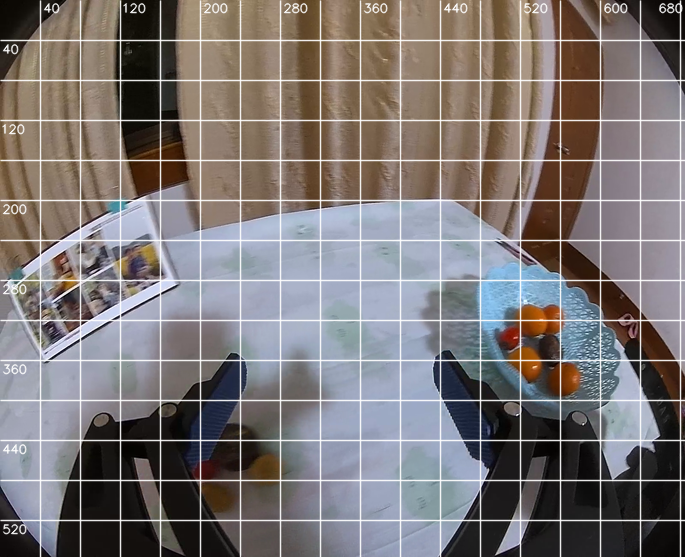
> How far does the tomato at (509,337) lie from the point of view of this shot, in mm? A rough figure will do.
The depth is 240 millimetres.
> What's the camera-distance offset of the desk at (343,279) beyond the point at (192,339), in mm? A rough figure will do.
The gap is 84 millimetres.
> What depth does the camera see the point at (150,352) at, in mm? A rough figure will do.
It's roughly 243 millimetres from the lens.
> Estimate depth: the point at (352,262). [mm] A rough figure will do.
The depth is 377 millimetres.
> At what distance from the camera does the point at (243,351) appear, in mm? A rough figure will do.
Somewhere near 257 millimetres.
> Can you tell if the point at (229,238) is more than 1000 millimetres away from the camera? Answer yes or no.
No.
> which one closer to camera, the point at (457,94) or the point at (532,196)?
Looks like the point at (457,94).
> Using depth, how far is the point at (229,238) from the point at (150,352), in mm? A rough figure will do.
Around 229 millimetres.
